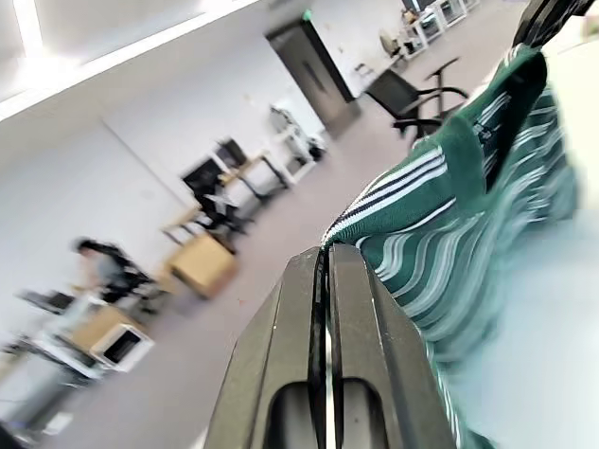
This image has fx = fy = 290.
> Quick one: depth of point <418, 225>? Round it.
0.13 m
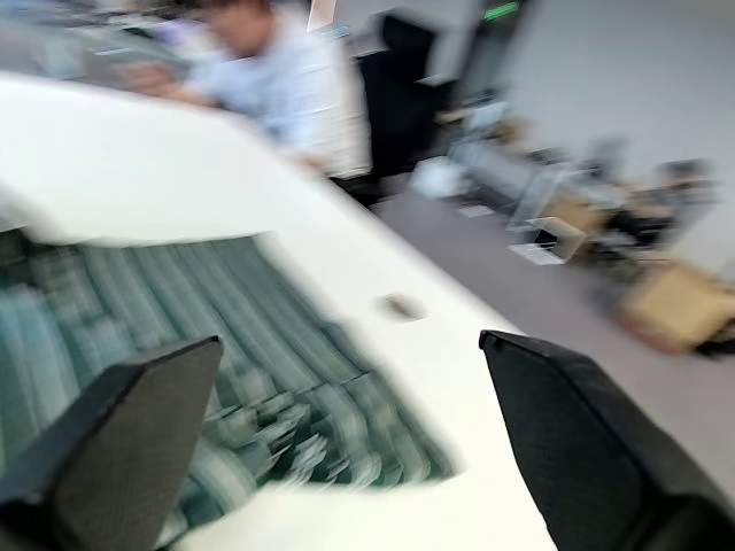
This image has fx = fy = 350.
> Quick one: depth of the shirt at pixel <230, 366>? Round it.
0.24 m
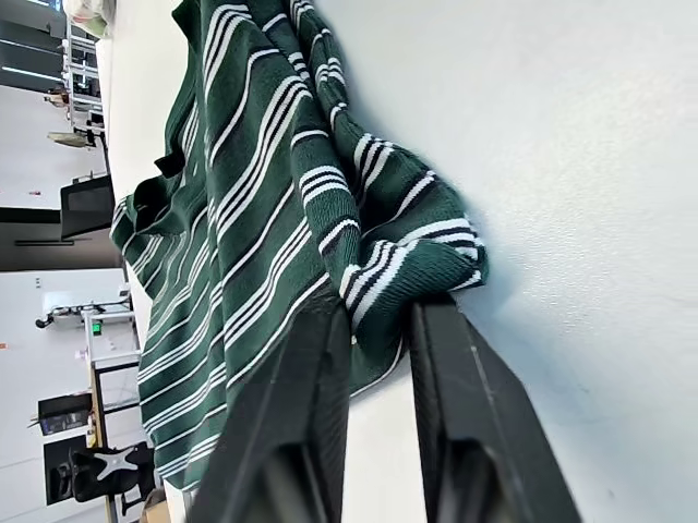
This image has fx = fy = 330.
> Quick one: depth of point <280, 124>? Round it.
0.13 m
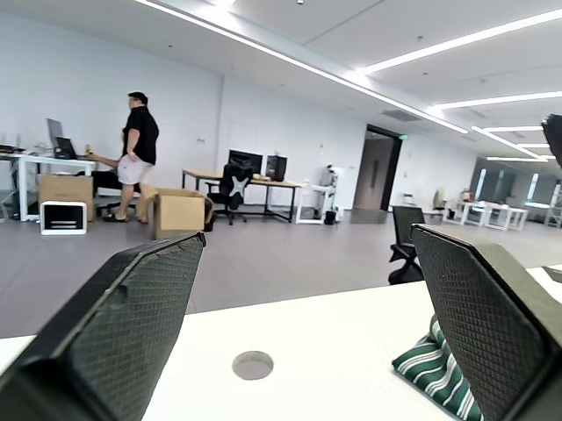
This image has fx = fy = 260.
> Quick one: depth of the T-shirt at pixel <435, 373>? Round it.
0.39 m
